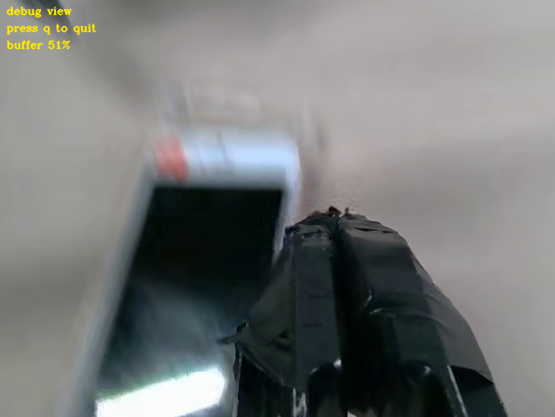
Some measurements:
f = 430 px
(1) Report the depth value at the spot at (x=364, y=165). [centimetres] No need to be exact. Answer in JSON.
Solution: {"answer_cm": 15}
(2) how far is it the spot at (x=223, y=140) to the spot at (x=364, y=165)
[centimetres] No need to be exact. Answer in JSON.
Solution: {"answer_cm": 5}
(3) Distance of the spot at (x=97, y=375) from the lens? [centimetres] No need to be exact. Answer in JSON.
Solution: {"answer_cm": 14}
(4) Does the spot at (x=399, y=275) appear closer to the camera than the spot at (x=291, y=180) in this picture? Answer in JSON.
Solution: {"answer": true}
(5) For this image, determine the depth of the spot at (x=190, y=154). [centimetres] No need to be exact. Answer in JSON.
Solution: {"answer_cm": 16}
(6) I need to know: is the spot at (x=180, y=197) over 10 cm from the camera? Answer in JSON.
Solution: {"answer": true}
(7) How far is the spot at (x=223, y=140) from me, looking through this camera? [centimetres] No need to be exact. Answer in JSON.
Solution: {"answer_cm": 16}
